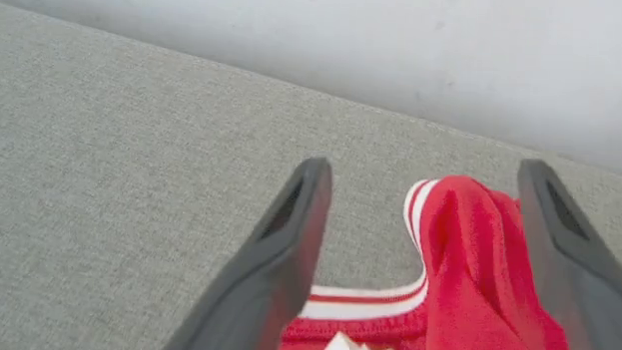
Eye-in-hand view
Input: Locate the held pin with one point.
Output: This photo doesn't show any held pin.
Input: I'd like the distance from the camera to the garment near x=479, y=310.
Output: 18.3 centimetres
